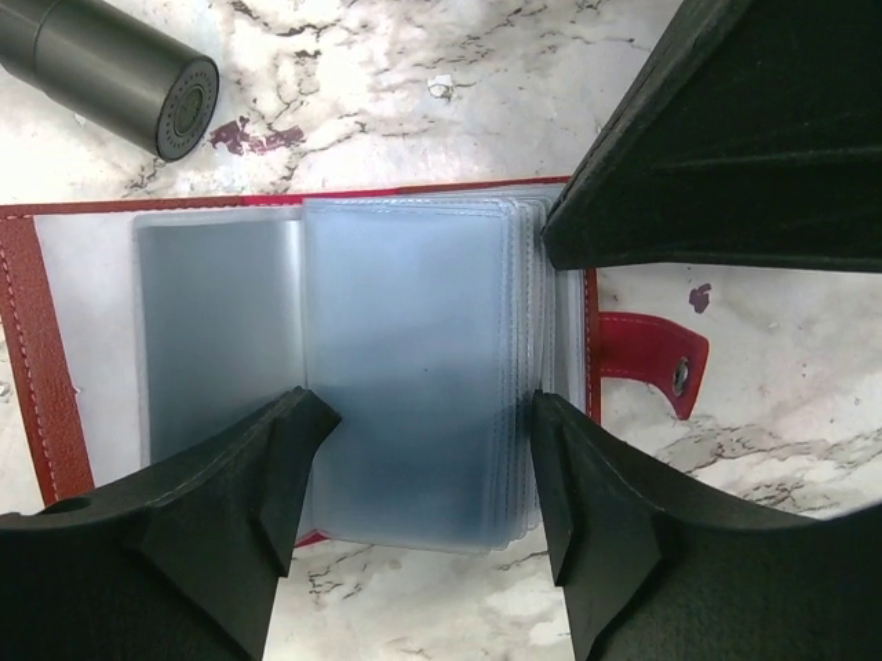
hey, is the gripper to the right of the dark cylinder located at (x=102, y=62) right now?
yep

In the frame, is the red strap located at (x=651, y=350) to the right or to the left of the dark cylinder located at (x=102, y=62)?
right

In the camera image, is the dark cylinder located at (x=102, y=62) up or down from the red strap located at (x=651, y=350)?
up

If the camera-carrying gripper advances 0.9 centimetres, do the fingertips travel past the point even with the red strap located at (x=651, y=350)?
nope

